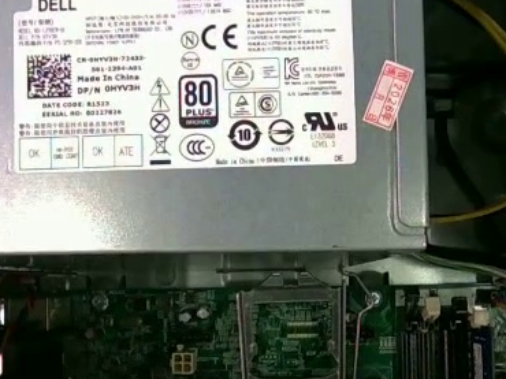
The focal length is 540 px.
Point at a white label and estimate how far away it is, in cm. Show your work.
Pixel: (167, 77)
Endpoints: (14, 81), (353, 71)
Size in the image = √((353 − 14)² + (81 − 71)²) = 339 px
Physical size ≈ 7.7 cm
Depth = focal length × physical size / size in the image = 540 × 7.7 / 339 = 12.3 cm
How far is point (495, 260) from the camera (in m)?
0.259
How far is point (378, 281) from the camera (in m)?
0.266
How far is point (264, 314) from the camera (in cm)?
26.2
